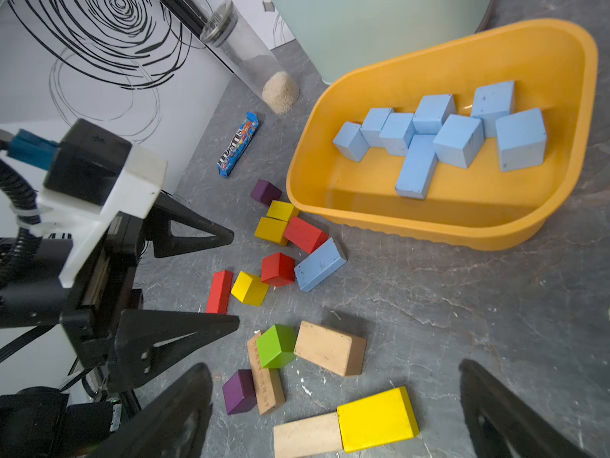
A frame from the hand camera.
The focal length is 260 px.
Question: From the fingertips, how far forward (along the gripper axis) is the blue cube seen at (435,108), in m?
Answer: Something like 0.210m.

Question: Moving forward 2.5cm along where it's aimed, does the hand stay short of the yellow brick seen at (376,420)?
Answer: Yes

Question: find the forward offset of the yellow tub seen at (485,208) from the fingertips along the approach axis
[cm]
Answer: Around 14.2cm forward.

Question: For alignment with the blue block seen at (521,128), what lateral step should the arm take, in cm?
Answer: 14.3cm to the right to line up with the blue block seen at (521,128).

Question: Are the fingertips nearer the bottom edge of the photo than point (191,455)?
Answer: No.

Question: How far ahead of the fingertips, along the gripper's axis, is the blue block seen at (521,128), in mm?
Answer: The blue block seen at (521,128): 148mm.

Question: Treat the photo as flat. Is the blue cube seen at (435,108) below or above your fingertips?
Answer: In the photo, the blue cube seen at (435,108) is above the fingertips.

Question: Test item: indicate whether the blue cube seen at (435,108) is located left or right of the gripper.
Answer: Easy: right.

